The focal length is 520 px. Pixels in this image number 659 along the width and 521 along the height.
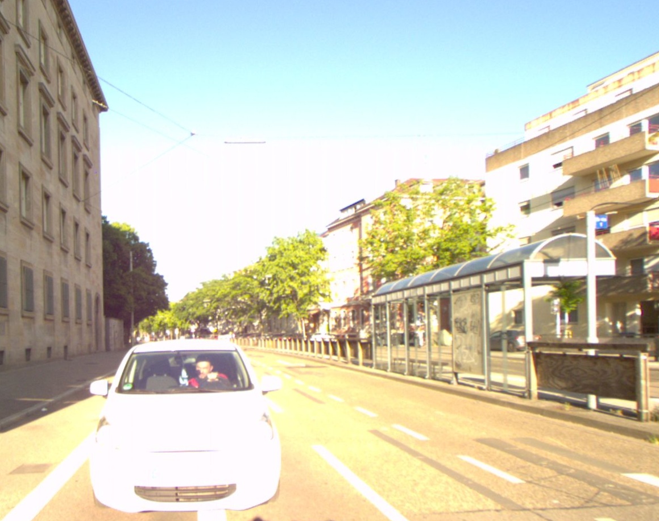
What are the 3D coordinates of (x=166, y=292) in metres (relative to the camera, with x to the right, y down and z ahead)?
(-22.26, 4.05, 67.15)

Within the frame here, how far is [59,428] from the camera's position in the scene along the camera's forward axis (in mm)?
8359

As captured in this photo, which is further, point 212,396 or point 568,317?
point 568,317

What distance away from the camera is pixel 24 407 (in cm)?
994

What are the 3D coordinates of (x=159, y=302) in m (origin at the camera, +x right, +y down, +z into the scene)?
(-20.92, 4.82, 60.38)

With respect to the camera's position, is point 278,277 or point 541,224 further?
point 278,277

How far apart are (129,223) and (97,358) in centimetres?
3389

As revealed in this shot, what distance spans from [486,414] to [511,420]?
53 centimetres

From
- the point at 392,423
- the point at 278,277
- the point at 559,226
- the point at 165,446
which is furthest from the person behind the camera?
the point at 278,277

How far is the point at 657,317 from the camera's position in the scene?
4128cm

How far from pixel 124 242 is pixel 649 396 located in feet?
175

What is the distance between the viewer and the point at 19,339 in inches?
736

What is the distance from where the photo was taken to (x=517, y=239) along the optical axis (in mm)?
46241

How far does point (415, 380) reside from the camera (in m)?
15.3

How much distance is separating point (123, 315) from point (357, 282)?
1143 inches

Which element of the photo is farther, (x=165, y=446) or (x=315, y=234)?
(x=315, y=234)

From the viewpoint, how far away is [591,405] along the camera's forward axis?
9133mm

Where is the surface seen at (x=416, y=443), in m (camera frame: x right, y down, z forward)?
(1.16, 2.63, 7.68)

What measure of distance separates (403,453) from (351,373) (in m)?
12.1

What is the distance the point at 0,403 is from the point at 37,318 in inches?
485

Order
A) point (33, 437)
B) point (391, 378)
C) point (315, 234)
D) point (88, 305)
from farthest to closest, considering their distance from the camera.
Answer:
point (315, 234) → point (88, 305) → point (391, 378) → point (33, 437)

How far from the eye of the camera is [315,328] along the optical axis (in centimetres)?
7676

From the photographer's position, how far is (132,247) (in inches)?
2218
